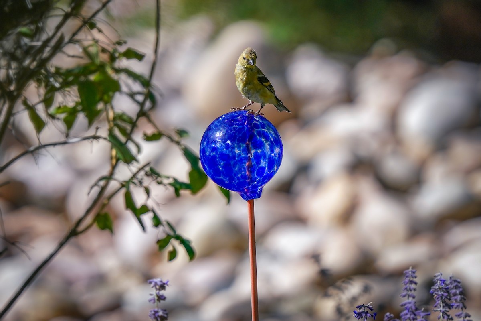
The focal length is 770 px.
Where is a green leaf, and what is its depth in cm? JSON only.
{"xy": [89, 99], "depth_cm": 116.5}
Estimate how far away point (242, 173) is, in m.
1.14
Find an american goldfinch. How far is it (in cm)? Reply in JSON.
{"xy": [255, 82], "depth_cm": 128.1}
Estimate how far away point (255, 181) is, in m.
1.15
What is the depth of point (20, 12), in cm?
117.7
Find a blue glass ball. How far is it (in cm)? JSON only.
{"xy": [241, 152], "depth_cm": 113.1}
